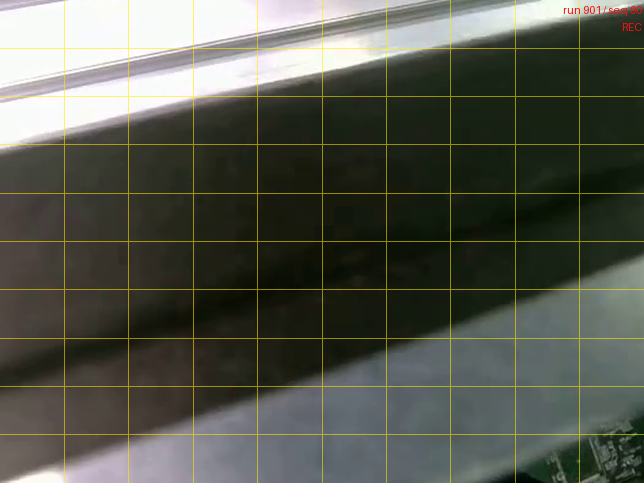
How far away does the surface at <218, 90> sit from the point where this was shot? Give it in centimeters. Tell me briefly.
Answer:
Somewhere near 19.2cm.
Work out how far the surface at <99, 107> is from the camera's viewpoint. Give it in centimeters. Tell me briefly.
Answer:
Maybe 18.2cm.
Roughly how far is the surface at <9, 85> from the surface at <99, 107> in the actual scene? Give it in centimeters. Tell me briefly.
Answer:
About 3.3cm apart.
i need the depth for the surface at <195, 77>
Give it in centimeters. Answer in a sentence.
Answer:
That's 19.0cm.
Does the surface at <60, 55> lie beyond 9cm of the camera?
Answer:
yes
